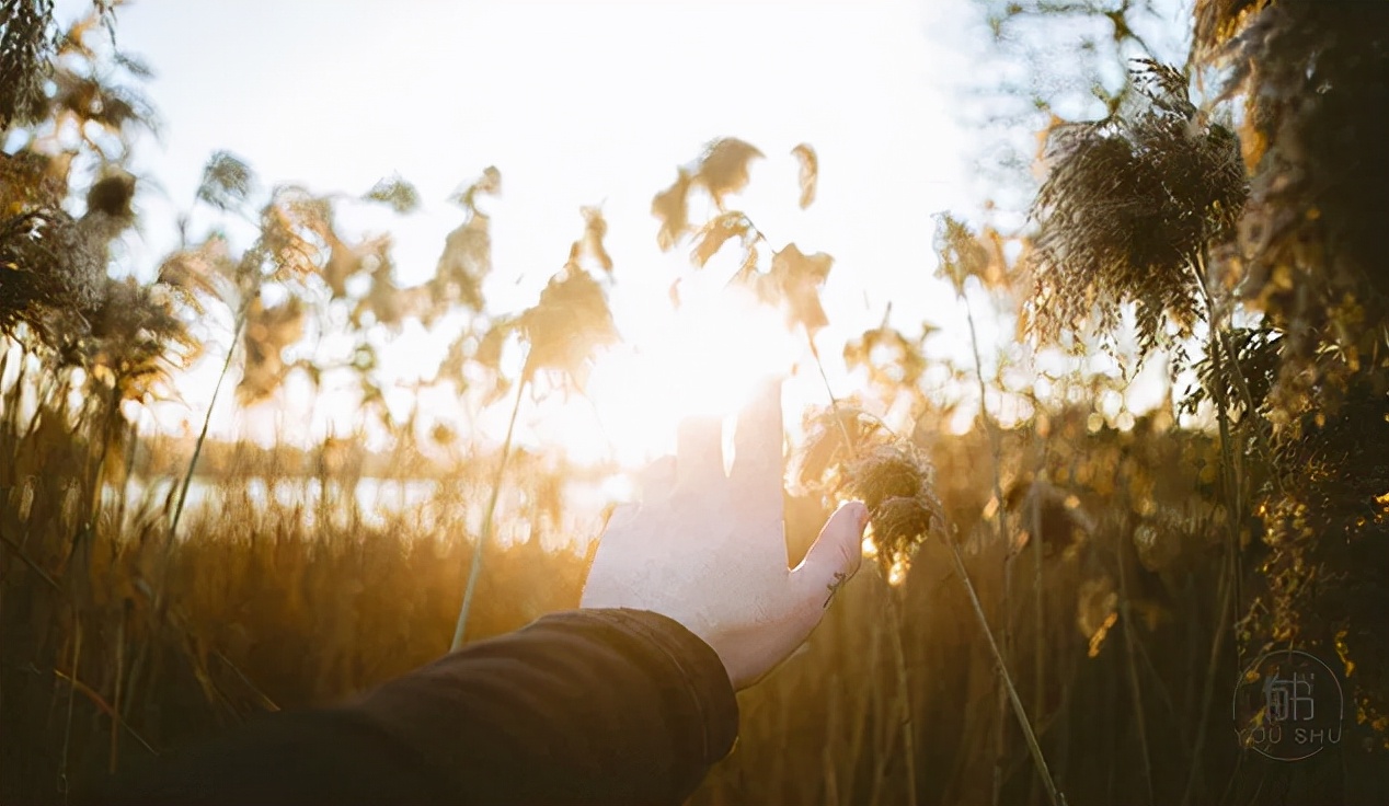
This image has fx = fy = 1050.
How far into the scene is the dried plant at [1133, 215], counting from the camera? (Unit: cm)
90.2cm.
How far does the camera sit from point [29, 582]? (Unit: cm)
115.7cm.
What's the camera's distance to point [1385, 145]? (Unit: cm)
68.0cm.
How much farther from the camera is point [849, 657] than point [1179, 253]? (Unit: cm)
30.3cm.
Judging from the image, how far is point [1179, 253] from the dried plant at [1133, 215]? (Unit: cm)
7.7cm.
